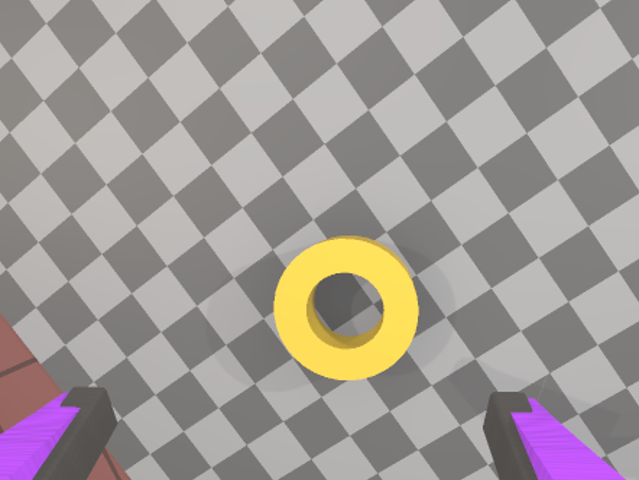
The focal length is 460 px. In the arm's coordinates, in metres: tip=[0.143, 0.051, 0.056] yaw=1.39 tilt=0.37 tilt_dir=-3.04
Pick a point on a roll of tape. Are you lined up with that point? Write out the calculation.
Roll of tape: pixel (331, 344)
Spot straight below the gripper: (345, 307)
Gap right in the picture ≈ -0.003 m
Gap up in the picture ≈ -0.013 m
Picture right, in the arm's axes = (cos(yaw), sin(yaw)) = (cos(1.39), sin(1.39)) = (0.180, 0.984)
Picture up, in the arm's axes = (-sin(yaw), cos(yaw)) = (-0.984, 0.180)
Move = gap right * picture right + gap up * picture up = -0.003 * (0.180, 0.984) + (-0.013) * (-0.984, 0.180) = (0.012, -0.005) m
New position = tip + move = (0.143, 0.051) + (0.012, -0.005) = (0.155, 0.046) m
Length of the move = sqrt(0.012^2 + (-0.005)^2) = 0.013 m
Lined up (within 0.02 m)? 0.013 < 0.02, so yes
